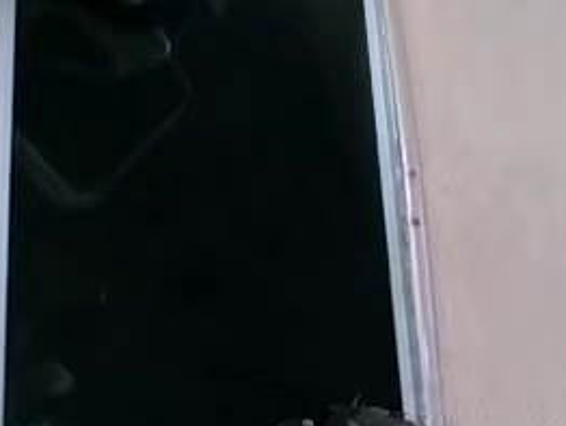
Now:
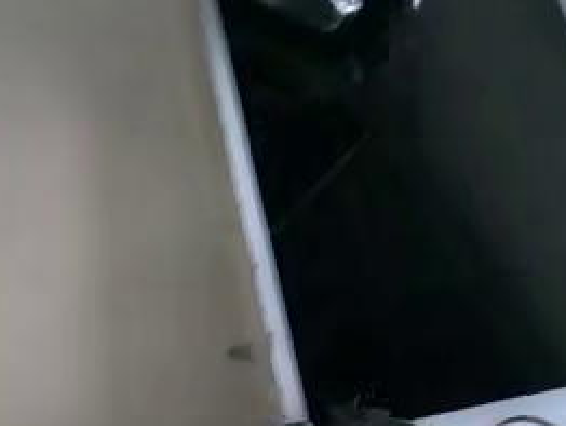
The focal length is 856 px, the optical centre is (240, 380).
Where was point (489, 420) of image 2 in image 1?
out of view
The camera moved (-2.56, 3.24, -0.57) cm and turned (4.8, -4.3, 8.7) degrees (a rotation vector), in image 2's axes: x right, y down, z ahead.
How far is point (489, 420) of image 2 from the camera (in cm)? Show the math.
Match in image 1: out of view, so can't triangulate
Depth ≈ 10.0 cm
